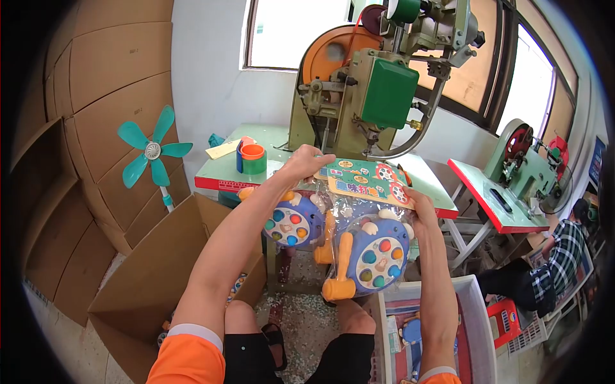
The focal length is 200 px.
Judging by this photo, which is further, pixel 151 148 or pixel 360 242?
pixel 151 148

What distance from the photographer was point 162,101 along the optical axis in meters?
0.898

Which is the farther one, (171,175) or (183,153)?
(171,175)

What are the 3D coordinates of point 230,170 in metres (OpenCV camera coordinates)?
(-0.277, -0.079, 0.625)

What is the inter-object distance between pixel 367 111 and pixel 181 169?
4.518 feet

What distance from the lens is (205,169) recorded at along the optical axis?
60.9cm

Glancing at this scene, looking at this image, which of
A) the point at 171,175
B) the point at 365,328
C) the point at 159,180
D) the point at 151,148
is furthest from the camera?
the point at 171,175

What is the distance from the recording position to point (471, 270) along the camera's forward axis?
106.3 centimetres

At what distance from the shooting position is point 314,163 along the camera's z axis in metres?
0.398

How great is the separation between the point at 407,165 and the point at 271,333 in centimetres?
102.4

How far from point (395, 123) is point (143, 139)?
3.058 feet

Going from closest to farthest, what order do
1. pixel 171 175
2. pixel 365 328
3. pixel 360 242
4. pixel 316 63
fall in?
pixel 360 242, pixel 365 328, pixel 316 63, pixel 171 175

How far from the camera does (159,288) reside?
568 millimetres

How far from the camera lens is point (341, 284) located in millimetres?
319

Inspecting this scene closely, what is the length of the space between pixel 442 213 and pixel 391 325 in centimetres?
69.6

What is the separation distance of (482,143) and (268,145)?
1341mm

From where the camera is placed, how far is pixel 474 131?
0.922m

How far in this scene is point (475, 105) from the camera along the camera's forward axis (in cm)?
87.3

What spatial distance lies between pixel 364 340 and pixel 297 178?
19.62 inches

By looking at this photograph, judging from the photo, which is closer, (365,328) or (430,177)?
(365,328)

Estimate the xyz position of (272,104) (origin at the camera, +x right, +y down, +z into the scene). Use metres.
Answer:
(-0.221, -0.489, 0.992)

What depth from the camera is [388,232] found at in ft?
1.180

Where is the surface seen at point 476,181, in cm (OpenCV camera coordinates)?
(83.2, -6.2, 74.2)
